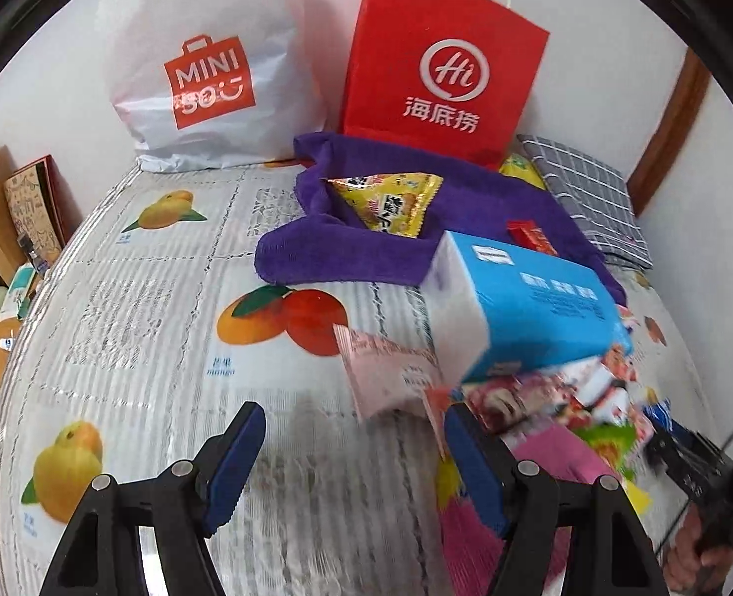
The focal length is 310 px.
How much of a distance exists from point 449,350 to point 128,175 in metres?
0.42

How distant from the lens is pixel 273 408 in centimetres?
14.5

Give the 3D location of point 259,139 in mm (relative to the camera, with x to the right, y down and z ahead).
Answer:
(-116, -179, 293)

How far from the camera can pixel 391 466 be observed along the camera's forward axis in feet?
0.45

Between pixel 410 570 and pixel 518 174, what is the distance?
47.1 cm

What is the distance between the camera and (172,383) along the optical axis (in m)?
0.14

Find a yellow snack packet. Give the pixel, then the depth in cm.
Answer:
(390,207), 23.1 cm

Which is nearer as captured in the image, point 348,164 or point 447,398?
point 447,398

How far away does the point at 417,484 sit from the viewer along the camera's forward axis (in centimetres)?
13.2

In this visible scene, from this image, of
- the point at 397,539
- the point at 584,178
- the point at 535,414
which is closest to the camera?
the point at 397,539

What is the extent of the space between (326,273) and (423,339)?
3.10 inches

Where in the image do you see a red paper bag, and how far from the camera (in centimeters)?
(435,73), 27.8 centimeters

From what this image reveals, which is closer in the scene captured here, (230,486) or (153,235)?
(230,486)

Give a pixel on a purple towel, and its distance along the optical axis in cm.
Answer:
(360, 237), 19.7 cm

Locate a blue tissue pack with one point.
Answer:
(524, 306)

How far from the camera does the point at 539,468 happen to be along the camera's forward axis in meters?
0.07

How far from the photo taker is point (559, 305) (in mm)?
158

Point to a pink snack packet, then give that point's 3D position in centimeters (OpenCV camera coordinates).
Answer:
(390, 375), at (1.2, 3.8, 14.8)

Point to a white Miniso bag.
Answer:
(207, 83)

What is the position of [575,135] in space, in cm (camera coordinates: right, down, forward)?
(40.8, -32.9, 43.1)

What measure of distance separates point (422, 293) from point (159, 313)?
0.18m

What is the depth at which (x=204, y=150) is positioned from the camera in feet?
0.94

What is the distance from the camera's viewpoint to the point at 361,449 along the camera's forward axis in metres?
0.14
